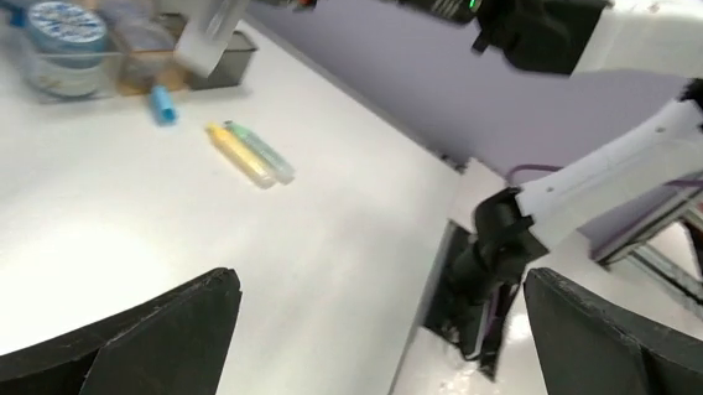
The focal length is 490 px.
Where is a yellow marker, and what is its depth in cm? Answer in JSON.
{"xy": [229, 145], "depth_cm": 56.3}
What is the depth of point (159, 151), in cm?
51.3
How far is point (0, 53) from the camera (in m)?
0.484
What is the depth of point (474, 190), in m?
0.789
